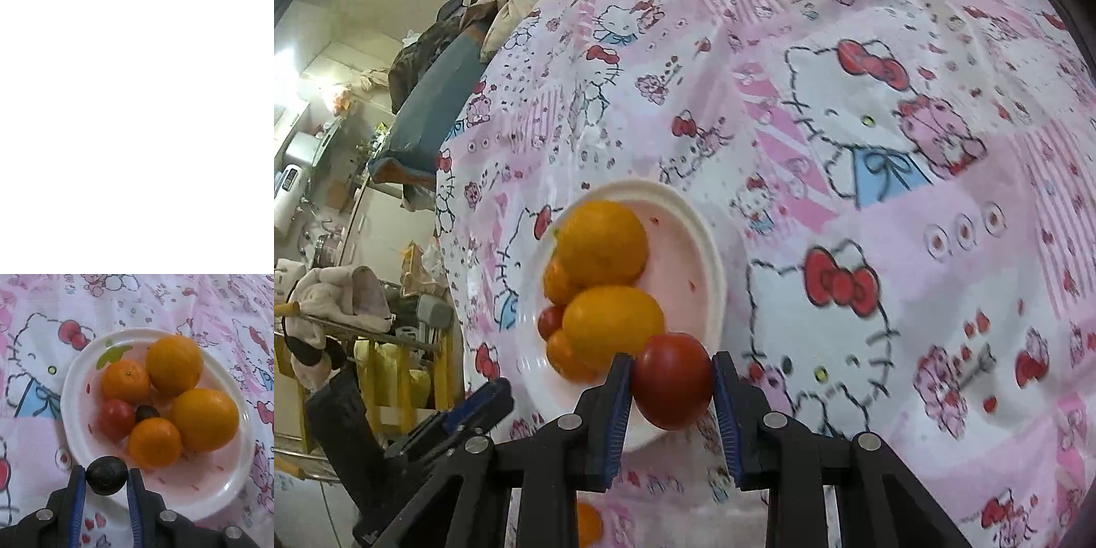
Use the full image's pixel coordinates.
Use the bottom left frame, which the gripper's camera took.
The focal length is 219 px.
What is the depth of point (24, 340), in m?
0.200
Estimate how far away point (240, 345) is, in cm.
27.4
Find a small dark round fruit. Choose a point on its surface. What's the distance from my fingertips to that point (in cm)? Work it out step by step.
Where the fingertips would meet: at (104, 476), depth: about 13.1 cm
Small dark round fruit: at (106, 481), depth: about 11.7 cm
Forward = object depth - fingertip depth = 11.7 - 13.1 = -1.4 cm
Right of the fingertips: about 0.1 cm
Down from the fingertips: about 0.0 cm
Total distance = sqrt(forward^2 + right^2 + down^2) = sqrt((-1.4)^2 + 0.1^2 + 0.0^2) = 1.4 cm
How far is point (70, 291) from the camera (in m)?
0.254
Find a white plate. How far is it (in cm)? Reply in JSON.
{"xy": [241, 468], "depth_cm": 17.8}
